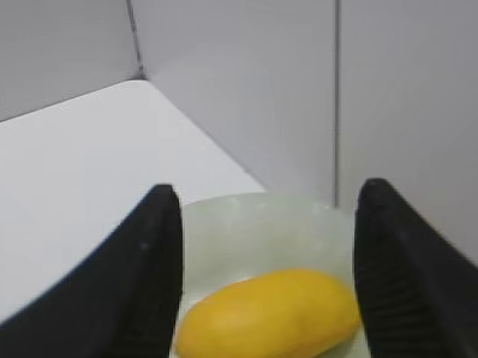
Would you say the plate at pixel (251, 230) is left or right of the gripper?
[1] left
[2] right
1
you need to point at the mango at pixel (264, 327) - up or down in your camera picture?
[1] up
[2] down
2
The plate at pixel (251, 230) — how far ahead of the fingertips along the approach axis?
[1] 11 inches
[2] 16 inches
1
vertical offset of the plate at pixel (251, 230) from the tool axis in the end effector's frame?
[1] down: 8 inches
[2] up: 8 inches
1
